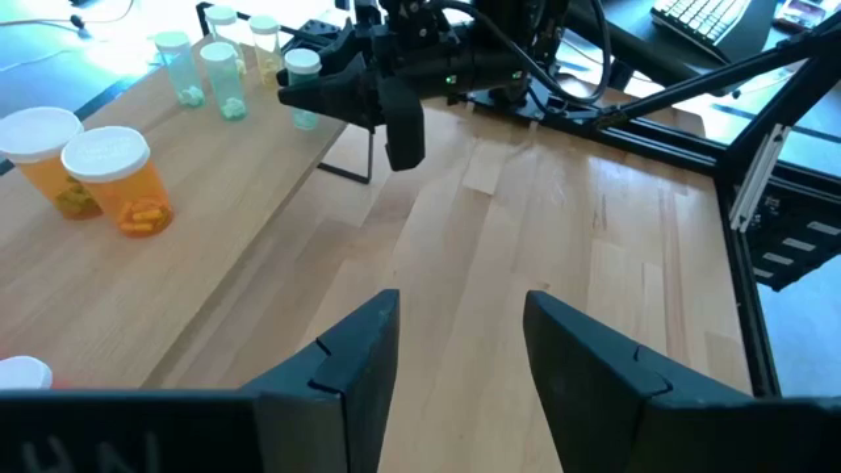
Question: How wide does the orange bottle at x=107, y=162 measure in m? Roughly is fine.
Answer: 0.04 metres

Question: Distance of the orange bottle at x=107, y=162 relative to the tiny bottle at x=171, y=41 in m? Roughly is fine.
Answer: 0.14 metres

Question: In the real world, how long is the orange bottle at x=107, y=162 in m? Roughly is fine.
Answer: 0.08 metres

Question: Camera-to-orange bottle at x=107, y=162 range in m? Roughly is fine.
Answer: 0.25 metres

